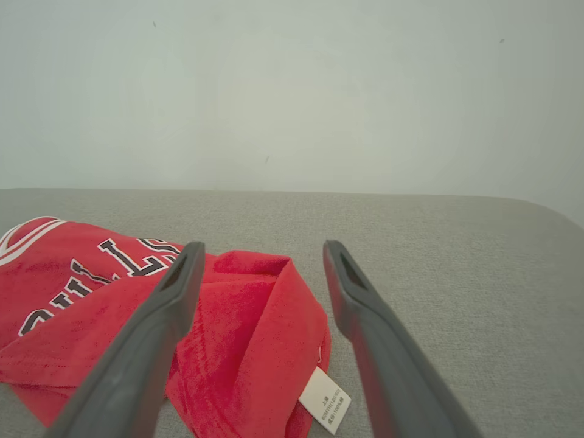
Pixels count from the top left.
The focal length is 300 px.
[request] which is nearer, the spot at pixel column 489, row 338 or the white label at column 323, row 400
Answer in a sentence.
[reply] Weighing the spot at pixel column 489, row 338 against the white label at column 323, row 400 for camera distance, the nearer is the white label at column 323, row 400.
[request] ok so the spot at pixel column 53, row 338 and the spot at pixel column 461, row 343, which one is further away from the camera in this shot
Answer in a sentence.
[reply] Of the spot at pixel column 53, row 338 and the spot at pixel column 461, row 343, the more distant from the viewpoint is the spot at pixel column 461, row 343.
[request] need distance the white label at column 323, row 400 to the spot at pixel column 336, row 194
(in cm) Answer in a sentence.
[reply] The distance from the white label at column 323, row 400 to the spot at pixel column 336, row 194 is 30.1 cm.
